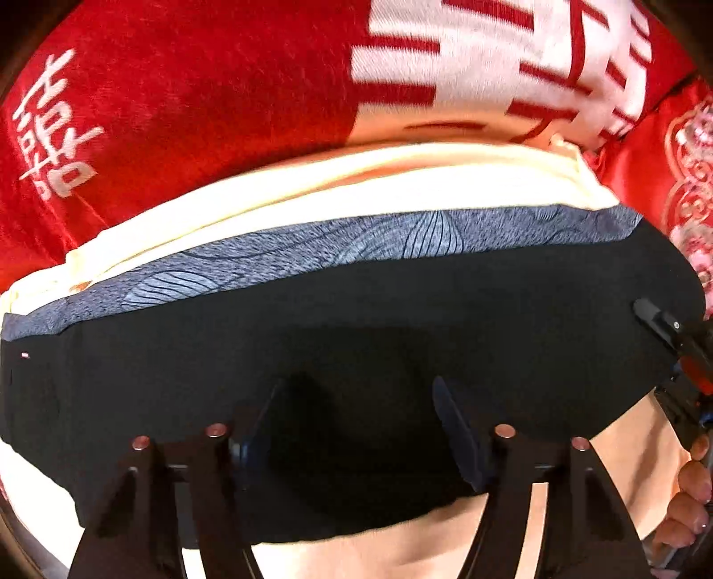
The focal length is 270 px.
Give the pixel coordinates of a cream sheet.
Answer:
[339,178]

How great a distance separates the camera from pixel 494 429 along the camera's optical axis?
0.074 meters

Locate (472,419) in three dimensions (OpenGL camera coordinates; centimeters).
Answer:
(3.8, -3.9, -8.1)

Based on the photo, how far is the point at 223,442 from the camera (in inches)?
2.78

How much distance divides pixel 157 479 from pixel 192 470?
0.015 metres

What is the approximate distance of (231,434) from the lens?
74mm

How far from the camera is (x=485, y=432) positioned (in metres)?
0.074

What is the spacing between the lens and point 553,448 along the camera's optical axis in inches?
2.45

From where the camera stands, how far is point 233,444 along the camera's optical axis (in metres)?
0.071

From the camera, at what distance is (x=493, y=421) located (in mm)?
79

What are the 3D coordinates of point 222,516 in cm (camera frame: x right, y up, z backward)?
(-3.2, -5.1, -4.4)

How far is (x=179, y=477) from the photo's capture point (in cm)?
6.0
